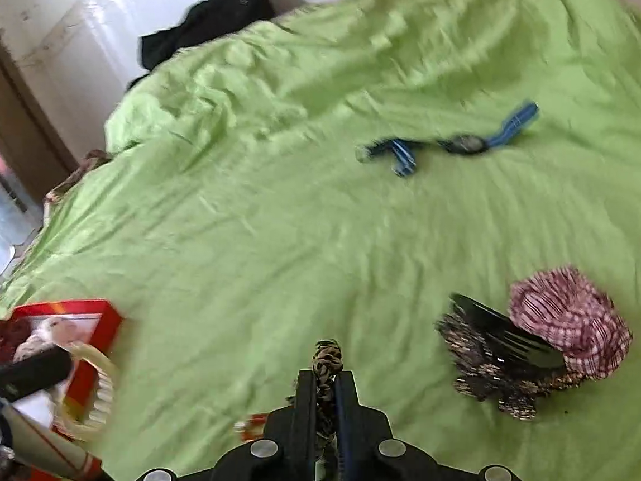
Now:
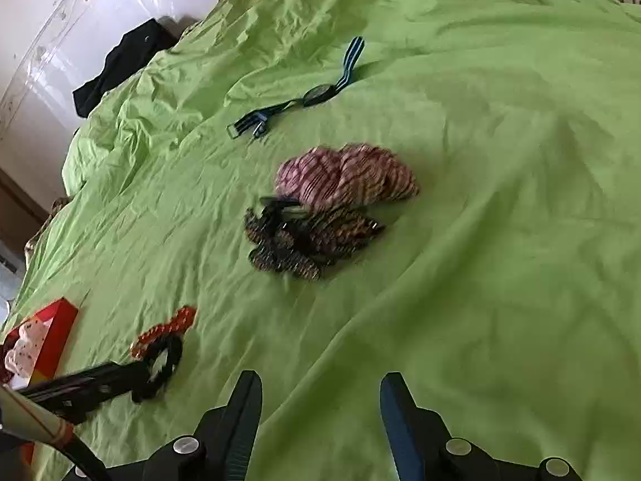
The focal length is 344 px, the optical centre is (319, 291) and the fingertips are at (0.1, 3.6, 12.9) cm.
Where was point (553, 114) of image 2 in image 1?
out of view
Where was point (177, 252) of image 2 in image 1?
[315, 313]
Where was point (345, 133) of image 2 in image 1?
[522, 223]
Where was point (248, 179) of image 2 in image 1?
[404, 237]
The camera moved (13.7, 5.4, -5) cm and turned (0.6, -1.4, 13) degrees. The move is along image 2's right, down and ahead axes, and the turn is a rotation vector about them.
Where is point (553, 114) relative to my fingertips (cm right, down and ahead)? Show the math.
In image 1: out of view, so can't triangulate
Depth: about 16.7 cm
Right of the camera: about 15.6 cm
Down from the camera: about -11.8 cm
Offset = (right, down, depth) - fingertips = (15.6, -11.8, 16.7) - (0.1, 3.6, 12.9) = (15.5, -15.4, 3.8) cm
Would the fingertips close on that exact spot? no
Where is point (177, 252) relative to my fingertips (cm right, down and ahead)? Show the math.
In image 1: (315, 313)
Lens distortion: small
With the camera's turn undone = (315, 313) rotated by (-0.6, 1.4, -13) degrees = (329, 316)
Parallax in x = 329 - 177 = 152 px
Pixels from centre = 329 - 319 = 10 px
Depth = (focal length * move right - pixels from centre * move ahead) / parallax = (344 * 13.7 - 10 * (-5)) / 152 = (4712.8 - (-50)) / 152 = 4762.8 / 152 = 31.3 cm
Right of the camera: about -13.8 cm
Down from the camera: about -3.8 cm
Offset = (right, down, depth) - fingertips = (-13.8, -3.8, 31.3) - (0.1, 3.6, 12.9) = (-13.9, -7.4, 18.4) cm
Would the fingertips close on that exact spot? no
